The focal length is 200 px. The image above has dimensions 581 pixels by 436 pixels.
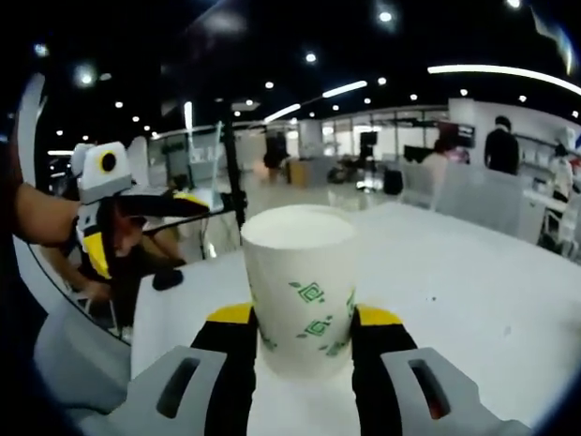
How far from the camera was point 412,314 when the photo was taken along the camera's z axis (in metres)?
0.289

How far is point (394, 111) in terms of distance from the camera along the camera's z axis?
422.3 cm

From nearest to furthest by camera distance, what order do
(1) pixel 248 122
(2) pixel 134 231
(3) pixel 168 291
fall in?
1. (2) pixel 134 231
2. (3) pixel 168 291
3. (1) pixel 248 122

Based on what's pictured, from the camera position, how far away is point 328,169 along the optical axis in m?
5.156

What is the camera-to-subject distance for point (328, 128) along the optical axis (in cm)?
509.9

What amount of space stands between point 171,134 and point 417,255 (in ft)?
22.033

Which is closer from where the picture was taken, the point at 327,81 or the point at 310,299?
the point at 310,299

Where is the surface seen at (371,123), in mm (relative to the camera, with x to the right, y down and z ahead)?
(2187, -2609, 4673)

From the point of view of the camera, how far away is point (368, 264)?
18.66 inches

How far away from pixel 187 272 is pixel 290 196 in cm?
403.0

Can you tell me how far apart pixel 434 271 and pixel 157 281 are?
72.1cm

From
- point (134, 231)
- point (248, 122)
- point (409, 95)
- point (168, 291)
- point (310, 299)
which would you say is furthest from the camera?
point (248, 122)

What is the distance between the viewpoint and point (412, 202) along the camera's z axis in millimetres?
1788

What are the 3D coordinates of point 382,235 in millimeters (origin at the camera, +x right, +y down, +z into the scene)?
(311, 61, 619)

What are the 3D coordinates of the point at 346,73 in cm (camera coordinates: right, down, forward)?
(111.3, -302.8, 322.4)

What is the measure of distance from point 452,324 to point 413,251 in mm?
289

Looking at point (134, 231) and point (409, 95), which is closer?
point (134, 231)

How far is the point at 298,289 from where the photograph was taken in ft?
0.244

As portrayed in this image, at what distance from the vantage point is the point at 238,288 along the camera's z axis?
432mm

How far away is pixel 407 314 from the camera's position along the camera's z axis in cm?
29.4

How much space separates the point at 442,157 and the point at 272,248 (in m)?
2.055

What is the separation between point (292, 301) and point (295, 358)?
3.9 cm

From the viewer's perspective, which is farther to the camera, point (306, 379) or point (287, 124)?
point (287, 124)
